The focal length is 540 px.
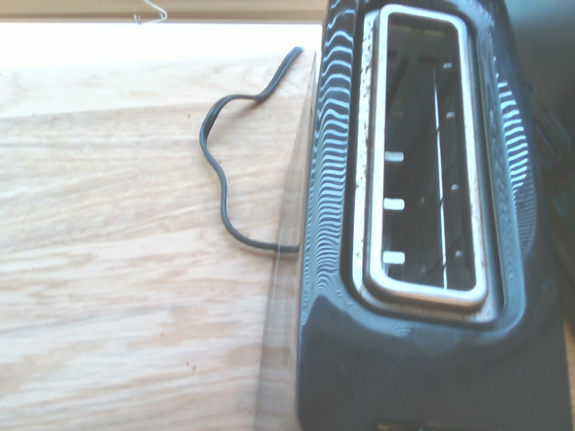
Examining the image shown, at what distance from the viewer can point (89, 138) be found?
0.343 meters

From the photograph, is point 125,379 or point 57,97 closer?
point 125,379

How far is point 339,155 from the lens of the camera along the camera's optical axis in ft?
0.600

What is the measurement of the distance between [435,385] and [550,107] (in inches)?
8.48

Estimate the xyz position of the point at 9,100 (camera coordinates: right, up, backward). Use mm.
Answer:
(-177, 70, -349)

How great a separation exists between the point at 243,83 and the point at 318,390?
27.6 centimetres

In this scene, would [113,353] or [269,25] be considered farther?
[269,25]

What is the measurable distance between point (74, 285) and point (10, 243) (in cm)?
4.4

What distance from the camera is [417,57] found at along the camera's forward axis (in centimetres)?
22.7

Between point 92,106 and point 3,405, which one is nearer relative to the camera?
point 3,405

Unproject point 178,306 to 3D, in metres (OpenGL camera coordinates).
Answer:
(-0.060, -0.053, -0.299)

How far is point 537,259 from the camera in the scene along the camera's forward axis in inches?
6.90

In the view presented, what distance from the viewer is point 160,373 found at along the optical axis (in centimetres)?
28.1

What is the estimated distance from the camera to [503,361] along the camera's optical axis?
0.158 m

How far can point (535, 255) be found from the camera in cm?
17.6

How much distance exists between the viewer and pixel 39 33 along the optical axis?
379 millimetres

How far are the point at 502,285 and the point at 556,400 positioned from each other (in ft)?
0.116
